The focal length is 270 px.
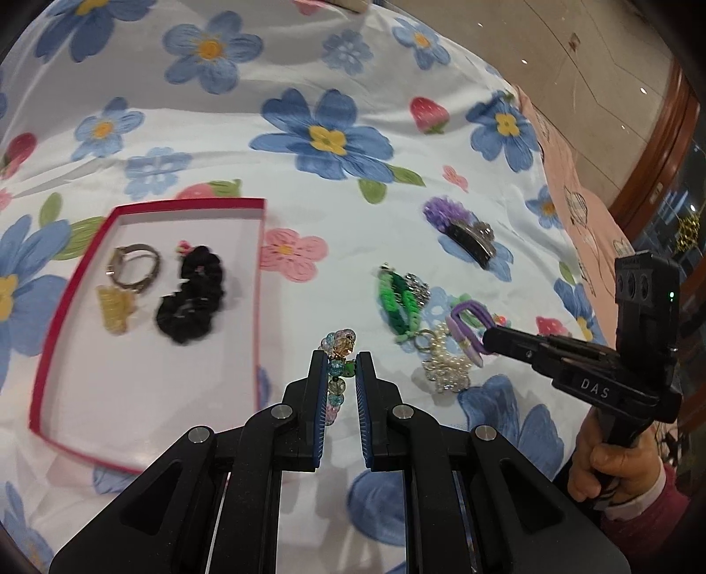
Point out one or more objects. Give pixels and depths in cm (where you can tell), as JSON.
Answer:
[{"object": "green braided band", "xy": [397, 300]}, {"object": "glass-bead bracelet", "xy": [339, 353]}, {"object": "floral bedsheet", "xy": [308, 66], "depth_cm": 39.1}, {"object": "red box", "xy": [145, 208], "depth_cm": 26.6}, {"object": "yellow clip", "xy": [116, 311], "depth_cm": 18.0}, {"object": "black scrunchie", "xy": [192, 296], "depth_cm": 21.3}]

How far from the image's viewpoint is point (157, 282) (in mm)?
228

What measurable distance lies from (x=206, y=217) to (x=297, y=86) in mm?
329

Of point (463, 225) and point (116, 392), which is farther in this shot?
point (463, 225)

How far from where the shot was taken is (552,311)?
366mm

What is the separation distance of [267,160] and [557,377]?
1.422 ft

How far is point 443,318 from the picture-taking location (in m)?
0.29

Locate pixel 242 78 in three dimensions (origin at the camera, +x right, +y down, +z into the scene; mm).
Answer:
(-172, -373, 348)

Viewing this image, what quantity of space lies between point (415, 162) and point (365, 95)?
0.609 ft

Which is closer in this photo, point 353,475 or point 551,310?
point 353,475

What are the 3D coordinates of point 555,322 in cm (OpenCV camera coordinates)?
(36.0, 5.2, 34.9)

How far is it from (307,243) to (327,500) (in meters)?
0.25

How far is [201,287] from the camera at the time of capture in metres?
0.22

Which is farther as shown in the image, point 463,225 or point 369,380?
point 463,225

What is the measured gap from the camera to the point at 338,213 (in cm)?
34.6

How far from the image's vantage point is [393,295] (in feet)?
0.91

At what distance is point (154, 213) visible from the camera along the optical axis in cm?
27.3

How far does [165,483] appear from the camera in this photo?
46mm
